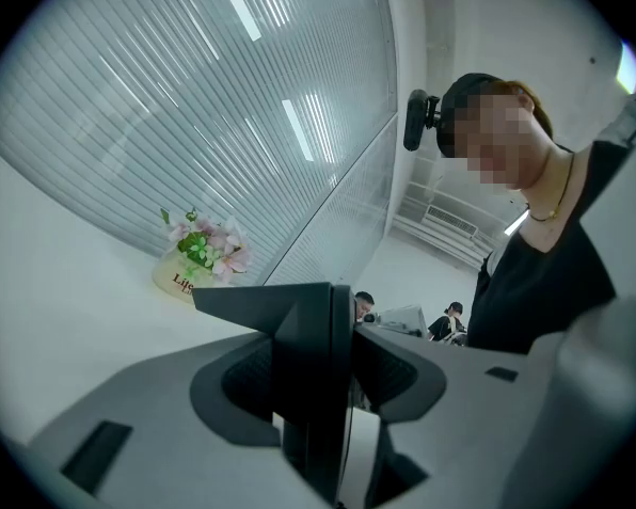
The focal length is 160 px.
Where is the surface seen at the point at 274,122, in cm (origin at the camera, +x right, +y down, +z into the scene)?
(-12.6, -39.0, 38.4)

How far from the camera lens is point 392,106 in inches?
33.86

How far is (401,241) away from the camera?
2805 mm

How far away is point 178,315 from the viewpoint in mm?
209

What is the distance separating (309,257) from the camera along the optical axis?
94.4 cm

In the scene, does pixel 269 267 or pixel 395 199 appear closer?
pixel 269 267

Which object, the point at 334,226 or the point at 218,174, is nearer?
the point at 218,174

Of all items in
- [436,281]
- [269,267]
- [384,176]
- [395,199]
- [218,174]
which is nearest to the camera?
[218,174]

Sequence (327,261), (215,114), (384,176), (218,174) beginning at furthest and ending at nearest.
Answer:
1. (384,176)
2. (327,261)
3. (218,174)
4. (215,114)

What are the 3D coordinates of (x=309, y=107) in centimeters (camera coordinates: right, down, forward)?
(-2.5, -51.0, 43.8)

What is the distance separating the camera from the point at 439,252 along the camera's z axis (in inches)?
102.97

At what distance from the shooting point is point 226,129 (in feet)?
0.98

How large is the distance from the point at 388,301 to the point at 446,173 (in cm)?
215.1

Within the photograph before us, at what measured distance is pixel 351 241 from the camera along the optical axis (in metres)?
1.42

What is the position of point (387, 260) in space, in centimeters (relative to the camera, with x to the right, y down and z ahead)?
(121.9, 11.6, 269.7)

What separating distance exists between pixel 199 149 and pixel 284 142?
26.8cm

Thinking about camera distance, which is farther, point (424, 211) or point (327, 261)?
point (424, 211)

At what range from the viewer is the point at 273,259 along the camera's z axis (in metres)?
0.69

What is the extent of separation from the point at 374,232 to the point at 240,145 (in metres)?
1.86

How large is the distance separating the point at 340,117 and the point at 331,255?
0.86m

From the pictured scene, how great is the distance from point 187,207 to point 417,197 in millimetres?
3203

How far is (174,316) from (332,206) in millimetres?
827

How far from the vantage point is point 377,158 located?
3.452 ft
